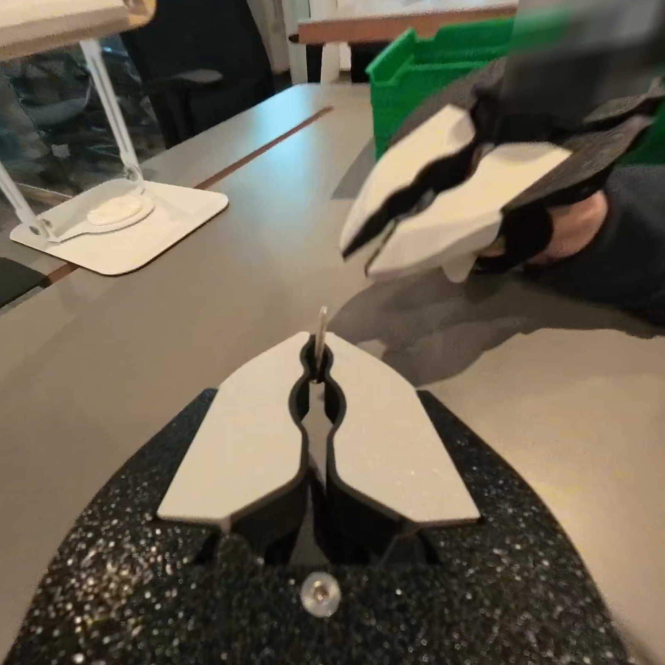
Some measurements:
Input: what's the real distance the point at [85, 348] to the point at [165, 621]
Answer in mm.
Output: about 261 mm
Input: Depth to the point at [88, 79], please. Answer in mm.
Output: about 2413 mm
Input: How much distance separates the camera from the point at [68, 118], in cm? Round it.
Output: about 220 cm
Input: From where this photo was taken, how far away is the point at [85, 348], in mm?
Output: about 244 mm
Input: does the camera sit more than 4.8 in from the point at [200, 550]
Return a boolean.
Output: false
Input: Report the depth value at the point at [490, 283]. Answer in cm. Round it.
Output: about 26 cm
